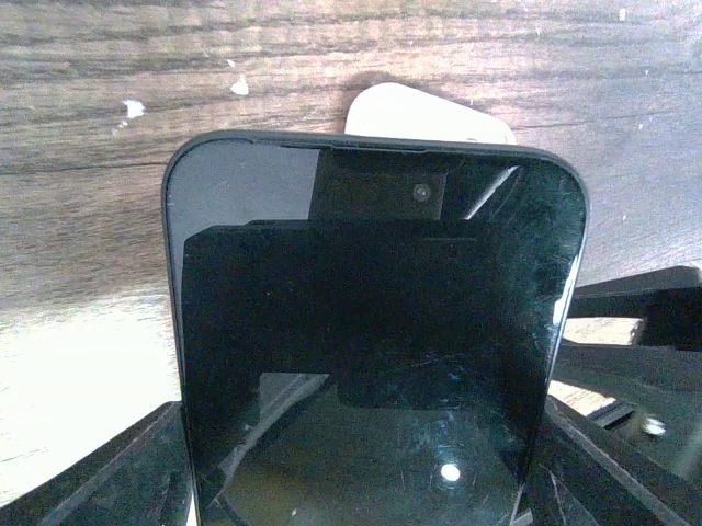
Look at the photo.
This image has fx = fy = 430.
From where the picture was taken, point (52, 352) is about 0.131 m away.
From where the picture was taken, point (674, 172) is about 0.253 m away.
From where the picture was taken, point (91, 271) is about 0.132 m away.
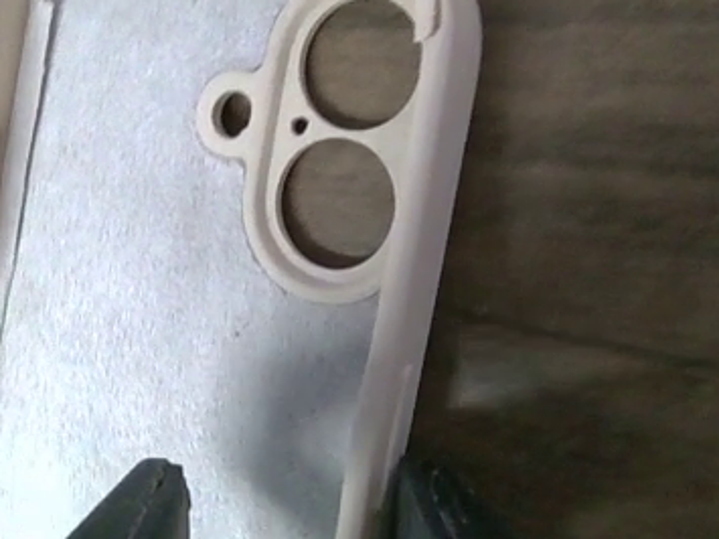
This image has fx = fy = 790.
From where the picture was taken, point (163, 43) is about 0.109 m away.
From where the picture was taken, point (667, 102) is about 0.085 m away.
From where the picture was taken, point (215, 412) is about 0.112 m away.
